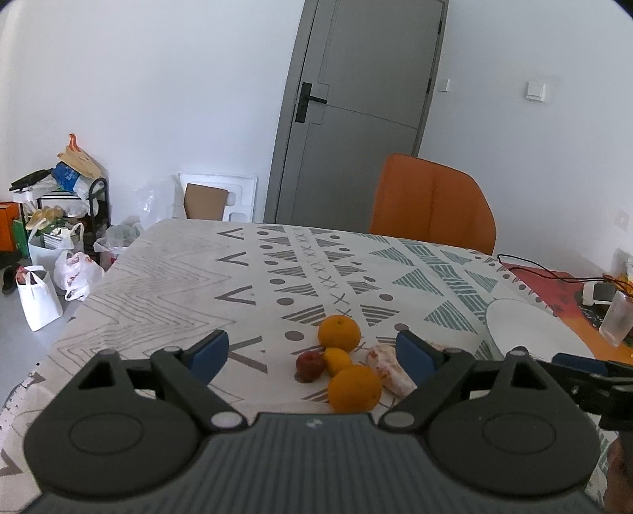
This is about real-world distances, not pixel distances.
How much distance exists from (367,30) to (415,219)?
1.321m

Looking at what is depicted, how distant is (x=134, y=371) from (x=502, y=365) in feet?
0.402

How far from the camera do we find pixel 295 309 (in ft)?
1.013

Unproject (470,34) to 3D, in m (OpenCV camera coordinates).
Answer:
(0.894, -1.316, 1.108)

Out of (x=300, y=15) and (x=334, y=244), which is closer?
(x=334, y=244)

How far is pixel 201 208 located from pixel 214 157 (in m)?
0.304

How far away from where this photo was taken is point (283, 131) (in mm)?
1524

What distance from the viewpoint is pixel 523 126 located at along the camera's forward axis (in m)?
0.919

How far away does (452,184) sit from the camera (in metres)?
0.859

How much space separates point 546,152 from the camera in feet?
2.682

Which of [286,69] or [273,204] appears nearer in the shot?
[286,69]

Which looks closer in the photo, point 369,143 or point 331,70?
point 331,70

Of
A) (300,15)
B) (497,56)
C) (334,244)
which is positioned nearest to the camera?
(334,244)

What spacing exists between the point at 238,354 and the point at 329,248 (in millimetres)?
266

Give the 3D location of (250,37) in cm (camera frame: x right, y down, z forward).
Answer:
(-34.6, -123.5, 122.5)

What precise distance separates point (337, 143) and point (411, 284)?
1414 millimetres

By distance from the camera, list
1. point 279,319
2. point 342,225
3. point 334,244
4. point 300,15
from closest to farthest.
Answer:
1. point 279,319
2. point 334,244
3. point 300,15
4. point 342,225

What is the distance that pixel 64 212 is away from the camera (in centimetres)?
125.6

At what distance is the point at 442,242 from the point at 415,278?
0.525 m

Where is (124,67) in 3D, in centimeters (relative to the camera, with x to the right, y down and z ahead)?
(-107.1, -111.3, 111.7)

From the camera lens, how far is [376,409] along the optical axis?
0.712 ft

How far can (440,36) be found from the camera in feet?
4.400

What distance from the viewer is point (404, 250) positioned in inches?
20.68
